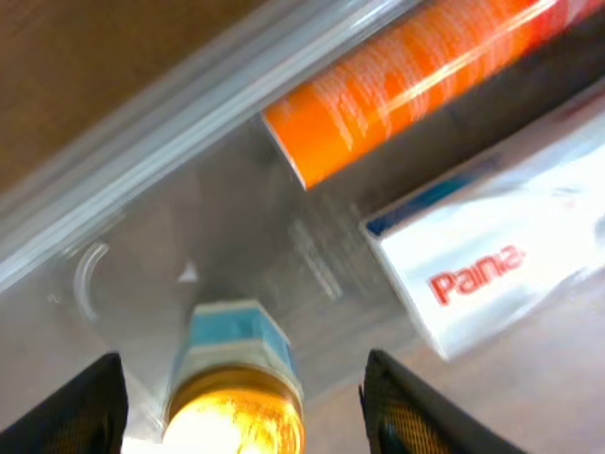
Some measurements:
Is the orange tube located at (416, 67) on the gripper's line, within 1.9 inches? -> no
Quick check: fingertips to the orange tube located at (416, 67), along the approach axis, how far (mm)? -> 53 millimeters
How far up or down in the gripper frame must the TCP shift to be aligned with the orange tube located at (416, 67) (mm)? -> up: 62 millimeters
